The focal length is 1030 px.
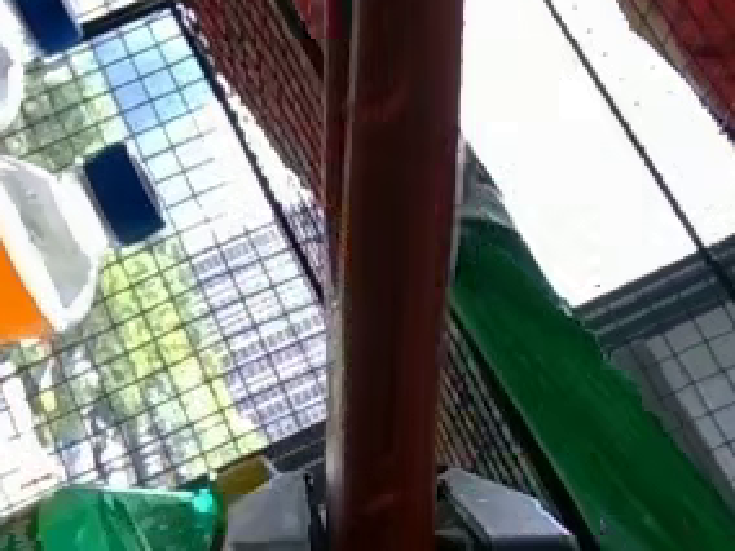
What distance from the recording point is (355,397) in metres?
0.068

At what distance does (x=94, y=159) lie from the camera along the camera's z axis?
0.329m

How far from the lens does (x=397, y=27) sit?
0.067 metres

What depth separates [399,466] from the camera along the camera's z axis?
68 mm

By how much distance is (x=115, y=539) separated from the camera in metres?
0.267

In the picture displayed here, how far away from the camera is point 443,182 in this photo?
2.68 inches

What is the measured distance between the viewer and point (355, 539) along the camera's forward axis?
69 mm

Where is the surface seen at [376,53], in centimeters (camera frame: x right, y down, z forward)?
(0.0, -1.4, 6.7)

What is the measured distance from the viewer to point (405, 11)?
6.7cm

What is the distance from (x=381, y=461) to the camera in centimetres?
6.8
